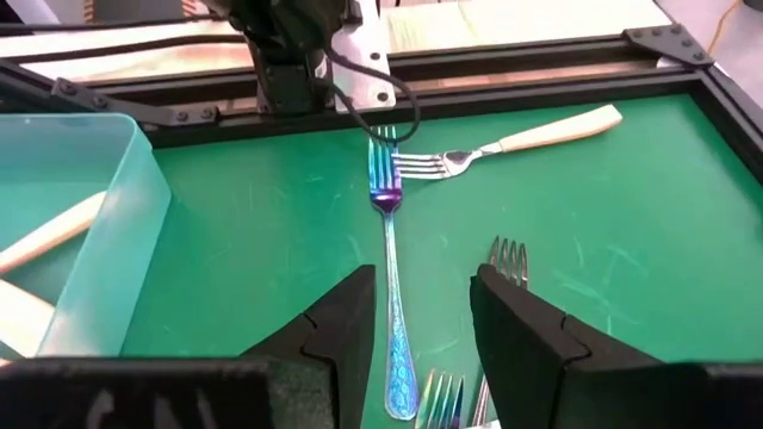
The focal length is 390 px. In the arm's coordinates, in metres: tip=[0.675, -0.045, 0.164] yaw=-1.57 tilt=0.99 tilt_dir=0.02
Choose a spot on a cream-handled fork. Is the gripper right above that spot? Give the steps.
Cream-handled fork: at (513, 143)
Going straight down, the gripper lands at: (409, 393)
Offset right in the picture ≈ 0.091 m
Offset up in the picture ≈ 0.191 m
Picture right, in the arm's axes = (cos(yaw), sin(yaw)) = (cos(-1.57), sin(-1.57)) = (0.001, -1.000)
Picture up, in the arm's axes = (-sin(yaw), cos(yaw)) = (1.000, 0.001)
Move = offset right × picture right + offset up × picture up = 0.091 × (0.001, -1.000) + 0.191 × (1.000, 0.001) = (0.191, -0.091) m
New position = tip + move = (0.675, -0.045) + (0.191, -0.091) = (0.866, -0.136) m
Distance to move = √(0.191² + (-0.091)²) = 0.212 m
Lined up (within 0.02 m)? 0.212 ≥ 0.02, so no
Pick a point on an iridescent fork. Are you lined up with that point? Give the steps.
Iridescent fork: at (394, 294)
Going straight down, the gripper lands at: (409, 393)
Offset right in the picture ≈ -0.009 m
Offset up in the picture ≈ 0.062 m
Picture right, in the arm's axes = (cos(yaw), sin(yaw)) = (cos(-1.57), sin(-1.57)) = (0.001, -1.000)
Picture up, in the arm's axes = (-sin(yaw), cos(yaw)) = (1.000, 0.001)
Move = offset right × picture right + offset up × picture up = -0.009 × (0.001, -1.000) + 0.062 × (1.000, 0.001) = (0.062, 0.009) m
New position = tip + move = (0.675, -0.045) + (0.062, 0.009) = (0.737, -0.036) m
Distance to move = √(0.062² + 0.009²) = 0.063 m
Lined up (within 0.02 m)? 0.063 ≥ 0.02, so no
